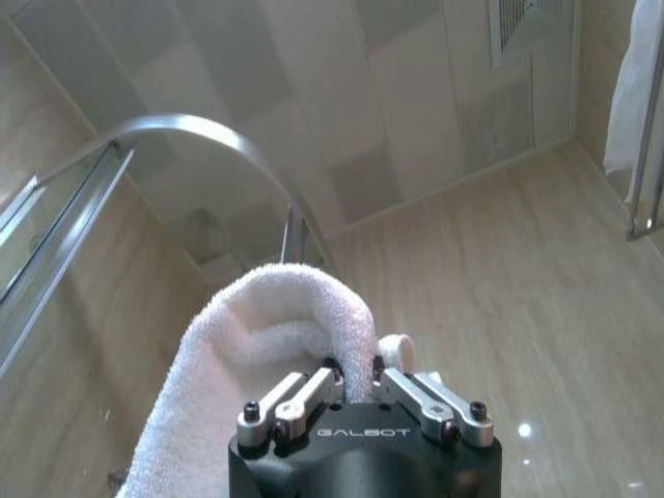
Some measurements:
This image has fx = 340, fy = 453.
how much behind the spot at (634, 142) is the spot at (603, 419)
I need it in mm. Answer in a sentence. From the camera, the spot at (603, 419) is more distant than the spot at (634, 142) by 152 mm.
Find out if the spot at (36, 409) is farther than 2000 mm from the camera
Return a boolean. false
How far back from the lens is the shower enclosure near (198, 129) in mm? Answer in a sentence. The photo places the shower enclosure near (198, 129) at a depth of 1013 mm.
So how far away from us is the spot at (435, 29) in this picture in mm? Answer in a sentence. The range from the camera to the spot at (435, 29) is 1178 mm.
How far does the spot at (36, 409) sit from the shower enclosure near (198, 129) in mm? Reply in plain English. Straight-line distance, the shower enclosure near (198, 129) to the spot at (36, 409): 814 mm.
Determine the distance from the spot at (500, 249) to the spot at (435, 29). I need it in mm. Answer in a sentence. The direct distance between the spot at (500, 249) and the spot at (435, 29) works out to 647 mm.
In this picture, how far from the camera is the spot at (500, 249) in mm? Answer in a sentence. From where the picture was taken, the spot at (500, 249) is about 1267 mm away.
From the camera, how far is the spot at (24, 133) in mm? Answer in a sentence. The distance from the camera to the spot at (24, 133) is 1182 mm.
